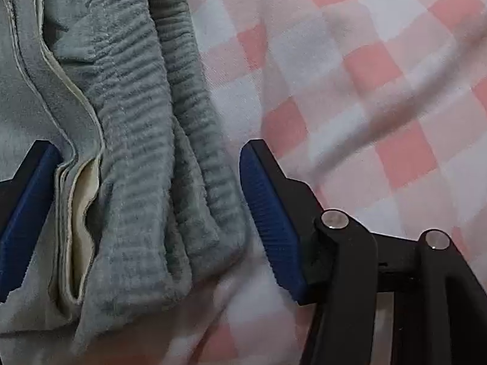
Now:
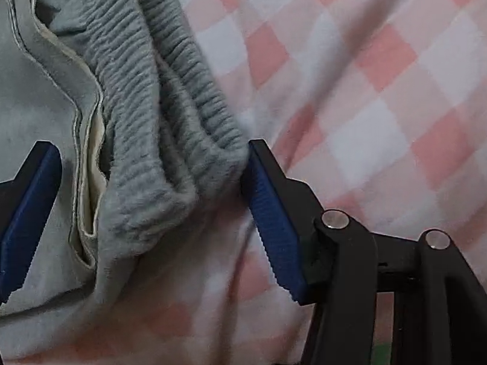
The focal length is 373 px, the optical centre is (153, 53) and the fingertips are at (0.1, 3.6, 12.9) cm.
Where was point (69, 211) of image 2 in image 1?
[49, 260]
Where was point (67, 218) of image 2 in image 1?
[47, 267]
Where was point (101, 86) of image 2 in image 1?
[103, 133]
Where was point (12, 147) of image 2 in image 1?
out of view
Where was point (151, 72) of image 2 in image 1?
[167, 142]
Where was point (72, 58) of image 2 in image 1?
[76, 96]
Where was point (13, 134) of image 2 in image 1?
out of view
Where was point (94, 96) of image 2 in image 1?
[95, 144]
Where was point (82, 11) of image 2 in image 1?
[94, 40]
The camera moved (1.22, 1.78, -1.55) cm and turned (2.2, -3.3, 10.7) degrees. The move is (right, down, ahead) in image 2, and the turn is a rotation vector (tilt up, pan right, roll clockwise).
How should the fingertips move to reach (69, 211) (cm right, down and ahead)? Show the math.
Same point in image 1: (49, 260)
Lens distortion: too large to triangulate
Depth by eye ≈ 12.1 cm
Right of the camera ≈ -3.0 cm
Down from the camera ≈ 5.6 cm
From the fingertips = (right, down, depth) - fingertips = (-3.0, 5.6, 12.1) - (0.1, 3.6, 12.9) = (-3.1, 2.0, -0.8) cm
Would the fingertips close on that exact spot? maybe
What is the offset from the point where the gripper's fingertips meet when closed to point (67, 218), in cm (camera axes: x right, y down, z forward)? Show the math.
Same point in image 1: (47, 267)
Lens distortion: too large to triangulate
Depth by eye ≈ 12.0 cm
Right of the camera ≈ -3.0 cm
Down from the camera ≈ 5.9 cm
From the fingertips = (right, down, depth) - fingertips = (-3.0, 5.9, 12.0) - (0.1, 3.6, 12.9) = (-3.1, 2.3, -0.9) cm
Would the fingertips close on that exact spot? no
